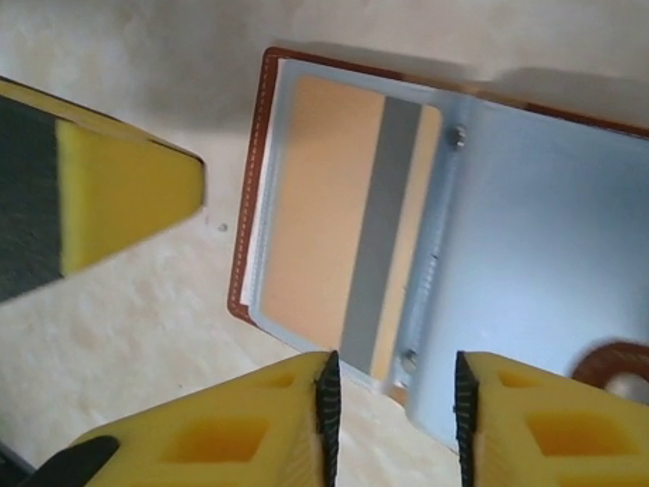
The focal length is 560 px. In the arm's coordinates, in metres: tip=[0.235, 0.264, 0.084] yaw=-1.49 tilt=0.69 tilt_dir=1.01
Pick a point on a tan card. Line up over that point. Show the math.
Tan card: at (339, 206)
Going straight down, the gripper lands at: (527, 292)
Gap right in the picture ≈ -0.061 m
Gap up in the picture ≈ 0.019 m
Picture right, in the arm's axes = (cos(yaw), sin(yaw)) = (cos(-1.49), sin(-1.49)) = (0.081, -0.997)
Picture up, in the arm's axes = (-sin(yaw), cos(yaw)) = (0.997, 0.081)
Move = gap right × picture right + gap up × picture up = -0.061 × (0.081, -0.997) + 0.019 × (0.997, 0.081) = (0.014, 0.062) m
Goal = tip + move = (0.235, 0.264) + (0.014, 0.062) = (0.249, 0.326) m
Distance to move = √(0.014² + 0.062²) = 0.064 m
Lined up before moving (within 0.02 m)? 0.064 ≥ 0.02, so no
